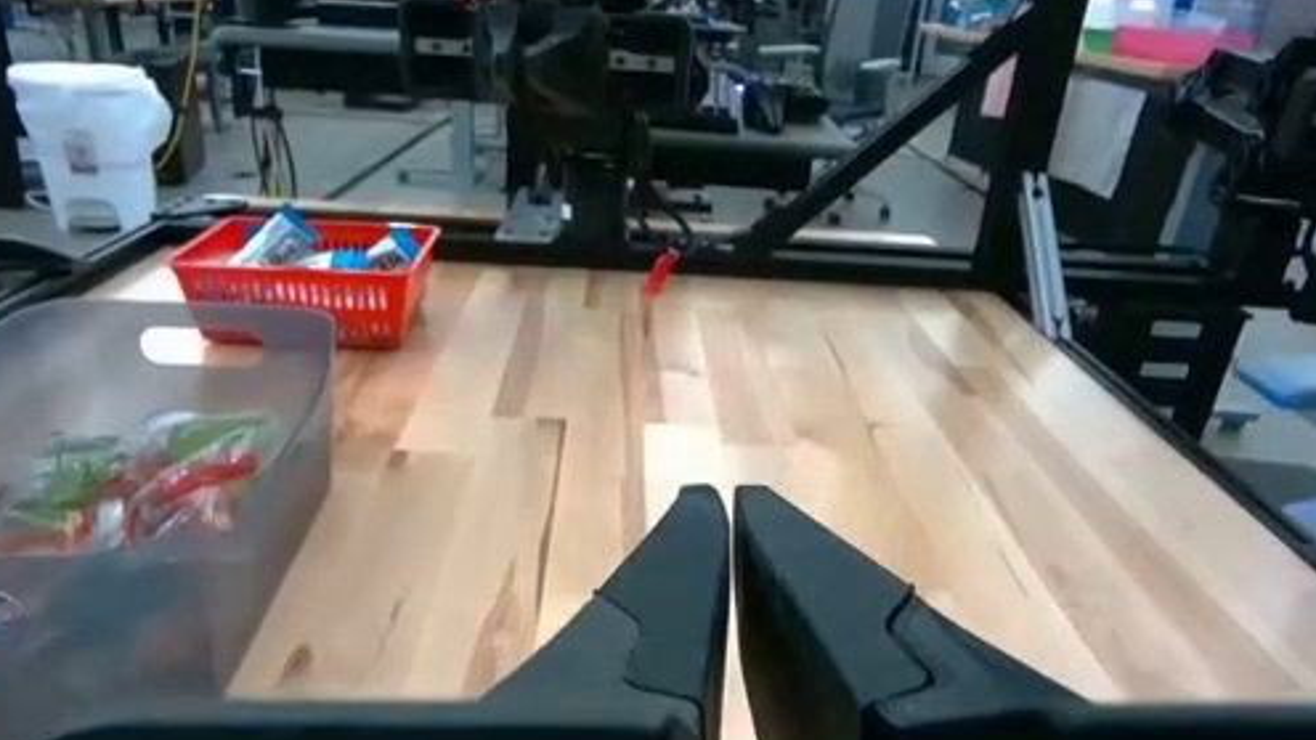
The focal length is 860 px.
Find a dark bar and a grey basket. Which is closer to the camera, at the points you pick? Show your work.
Dark bar: at (789, 218), depth ≈ 74.1 cm
Grey basket: at (133, 629), depth ≈ 25.1 cm
Compare the depths: 25.1 < 74.1
Answer: grey basket
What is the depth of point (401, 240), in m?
0.616
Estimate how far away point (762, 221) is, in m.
0.746
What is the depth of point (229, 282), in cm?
53.0
